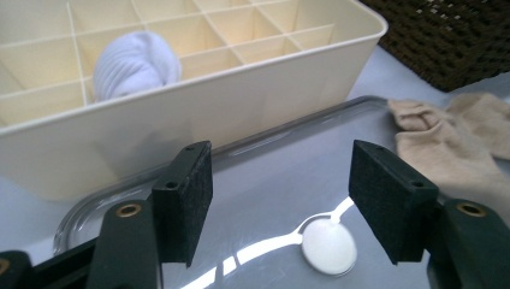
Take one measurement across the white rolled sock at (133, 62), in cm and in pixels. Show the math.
Real size: about 5.4 cm
Endpoints: (94, 72), (174, 53)
Apparent size = sqrt((174 - 94)^2 + (72 - 53)^2) = 82 px
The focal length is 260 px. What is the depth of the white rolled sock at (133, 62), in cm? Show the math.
Distance = focal length * real size / apparent size = 260 * 5.4 / 82 = 17.1 cm
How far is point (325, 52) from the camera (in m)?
0.18
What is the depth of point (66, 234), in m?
0.16
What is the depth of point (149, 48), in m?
0.18
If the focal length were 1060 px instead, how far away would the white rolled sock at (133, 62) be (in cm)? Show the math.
Distance = focal length * real size / apparent size = 1060 * 5.4 / 82 = 69.8 cm
